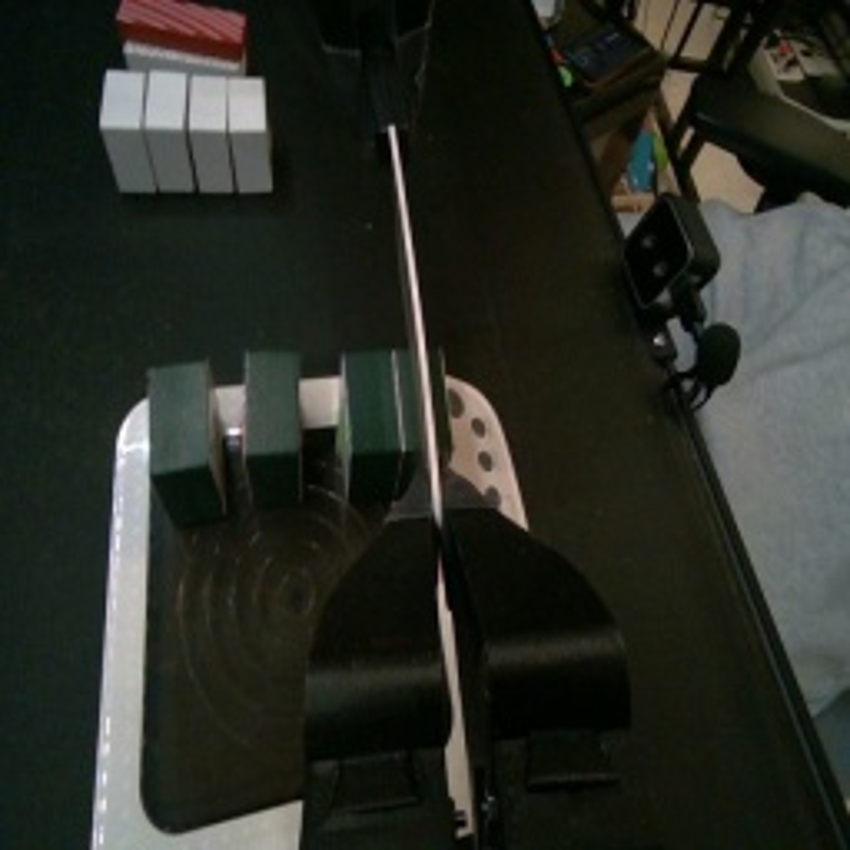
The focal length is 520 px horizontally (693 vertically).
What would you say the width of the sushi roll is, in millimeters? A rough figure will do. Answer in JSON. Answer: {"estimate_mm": 20}
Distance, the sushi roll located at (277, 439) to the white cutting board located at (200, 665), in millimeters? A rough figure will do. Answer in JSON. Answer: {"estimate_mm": 71}
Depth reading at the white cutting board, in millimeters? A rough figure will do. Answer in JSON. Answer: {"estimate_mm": 197}
